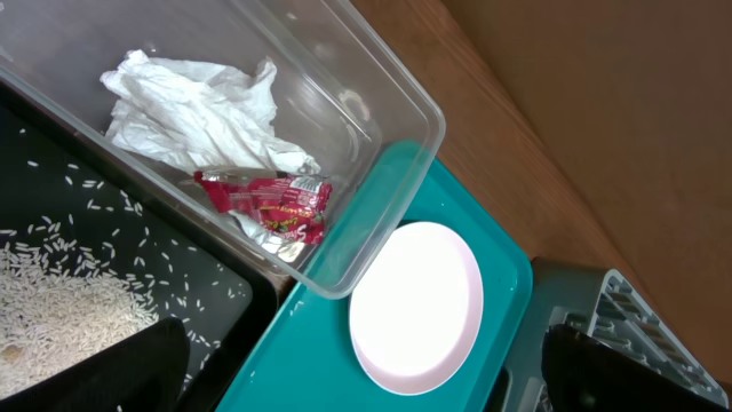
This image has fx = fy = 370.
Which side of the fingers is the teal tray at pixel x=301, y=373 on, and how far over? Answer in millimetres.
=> 63 mm left
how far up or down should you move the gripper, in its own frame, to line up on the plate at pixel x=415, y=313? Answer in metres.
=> 0.223 m down
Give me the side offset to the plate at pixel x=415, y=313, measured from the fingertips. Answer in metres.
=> 0.054 m right
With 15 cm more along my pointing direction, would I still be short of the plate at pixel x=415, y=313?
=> Yes
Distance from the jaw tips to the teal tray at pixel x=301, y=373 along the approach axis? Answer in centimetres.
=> 17.6 cm
